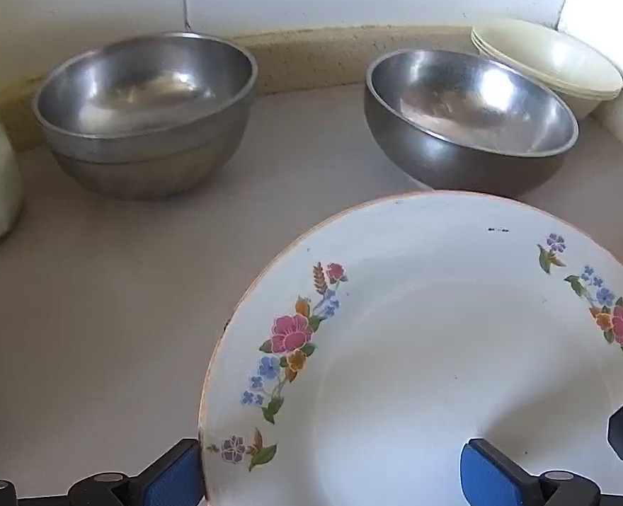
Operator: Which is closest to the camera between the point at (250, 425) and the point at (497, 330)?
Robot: the point at (250, 425)
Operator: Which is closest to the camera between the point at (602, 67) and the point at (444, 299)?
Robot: the point at (444, 299)
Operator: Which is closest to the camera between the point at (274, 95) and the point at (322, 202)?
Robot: the point at (322, 202)
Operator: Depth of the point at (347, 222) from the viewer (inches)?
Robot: 6.9 inches
